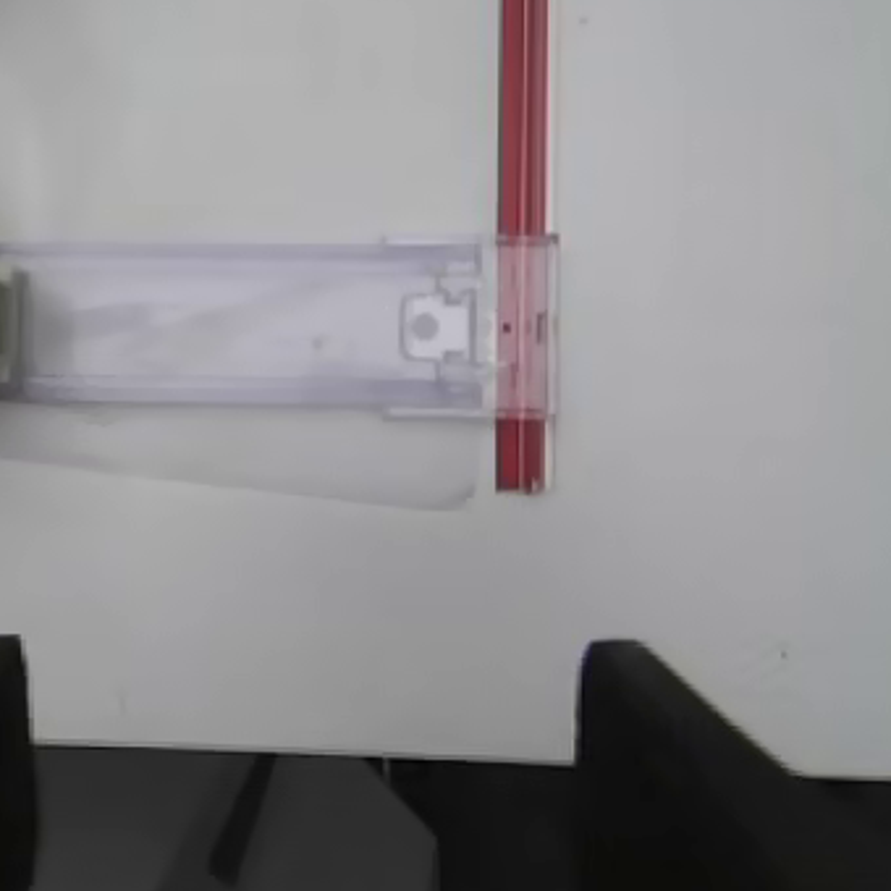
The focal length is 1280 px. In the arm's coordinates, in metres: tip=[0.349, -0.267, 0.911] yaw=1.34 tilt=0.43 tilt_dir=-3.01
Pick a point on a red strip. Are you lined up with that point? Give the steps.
Red strip: at (528, 216)
Spot straight below the gripper: (411, 555)
Error right in the image ≈ 0.024 m
Error up in the image ≈ 0.072 m
Image right, in the arm's axes = (cos(yaw), sin(yaw)) = (cos(1.34), sin(1.34)) = (0.229, 0.973)
Image up, in the arm's axes = (-sin(yaw), cos(yaw)) = (-0.973, 0.229)
Move = error right × image right + error up × image up = 0.024 × (0.229, 0.973) + 0.072 × (-0.973, 0.229) = (-0.065, 0.040) m
Goal = tip + move = (0.349, -0.267) + (-0.065, 0.040) = (0.284, -0.227) m
Length of the move = √((-0.065)² + 0.040²) = 0.076 m
Lined up (within 0.02 m)? 0.076 ≥ 0.02, so no
